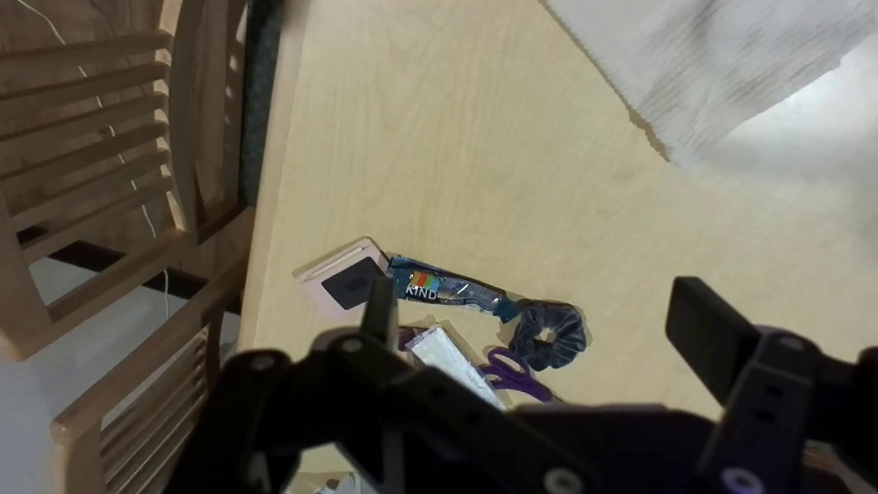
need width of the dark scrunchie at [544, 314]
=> Width-wise, the dark scrunchie at [544, 314] comes in at 0.087 m.
